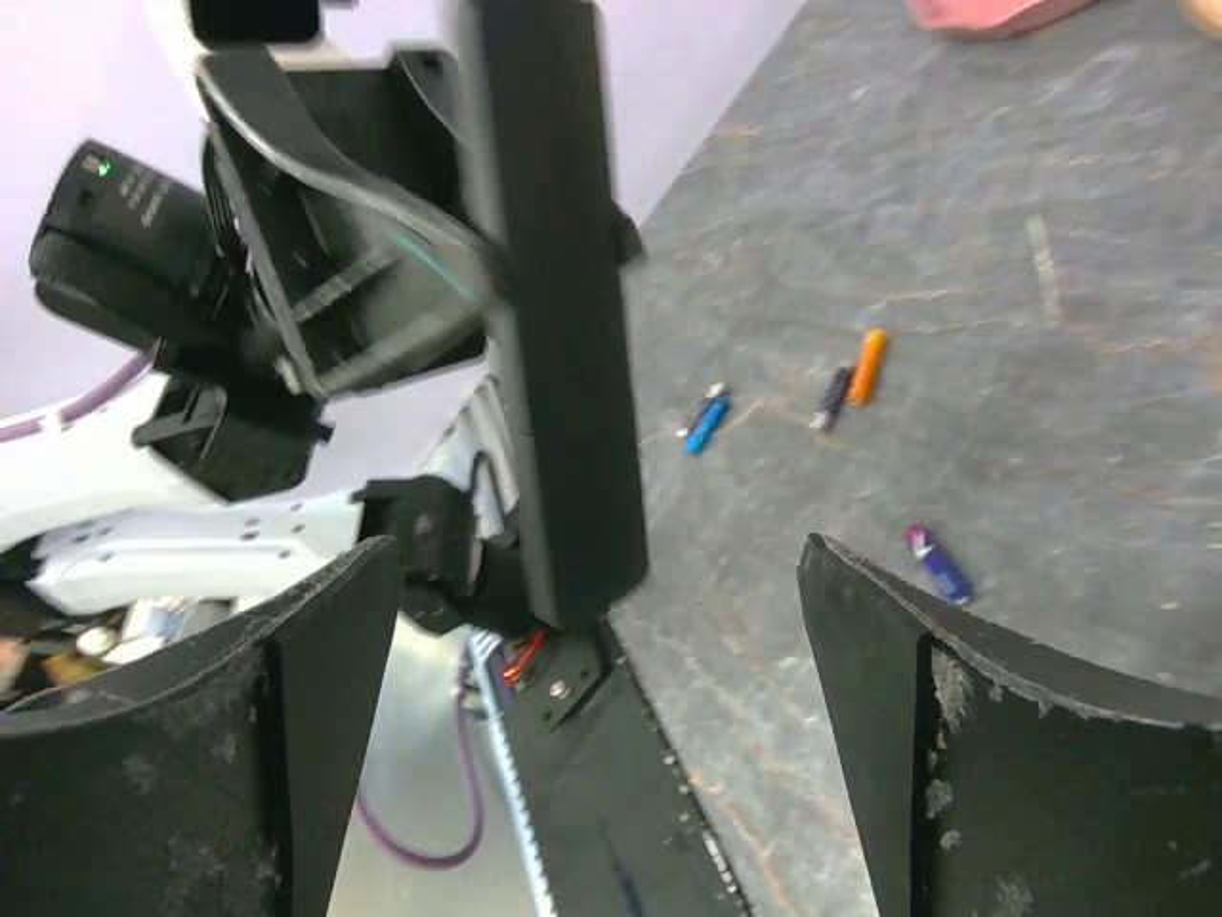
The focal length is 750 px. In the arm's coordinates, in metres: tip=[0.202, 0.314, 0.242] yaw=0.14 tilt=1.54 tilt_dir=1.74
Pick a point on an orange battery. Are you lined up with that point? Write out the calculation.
Orange battery: at (875, 339)
Spot straight below the gripper: (1037, 762)
Offset right in the image ~ -0.006 m
Offset up in the image ~ 0.224 m
Image right, in the arm's axes = (cos(yaw), sin(yaw)) = (cos(0.14), sin(0.14)) = (0.990, 0.140)
Image up, in the arm's axes = (-sin(yaw), cos(yaw)) = (-0.140, 0.990)
Move = offset right * image right + offset up * image up = -0.006 * (0.990, 0.140) + 0.224 * (-0.140, 0.990) = (-0.037, 0.221) m
Target = tip + move = (0.202, 0.314) + (-0.037, 0.221) = (0.165, 0.535) m
Distance to move = sqrt((-0.037)**2 + 0.221**2) = 0.224 m
Lined up (within 0.02 m)? 0.224 >= 0.02, so no
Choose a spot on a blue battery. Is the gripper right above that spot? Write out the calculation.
Blue battery: at (948, 577)
Spot straight below the gripper: (1037, 762)
Offset right in the image ~ -0.008 m
Offset up in the image ~ 0.079 m
Image right, in the arm's axes = (cos(yaw), sin(yaw)) = (cos(0.14), sin(0.14)) = (0.990, 0.140)
Image up, in the arm's axes = (-sin(yaw), cos(yaw)) = (-0.140, 0.990)
Move = offset right * image right + offset up * image up = -0.008 * (0.990, 0.140) + 0.079 * (-0.140, 0.990) = (-0.019, 0.077) m
Target = tip + move = (0.202, 0.314) + (-0.019, 0.077) = (0.183, 0.391) m
Distance to move = sqrt((-0.019)**2 + 0.077**2) = 0.079 m
Lined up (within 0.02 m)? 0.079 >= 0.02, so no
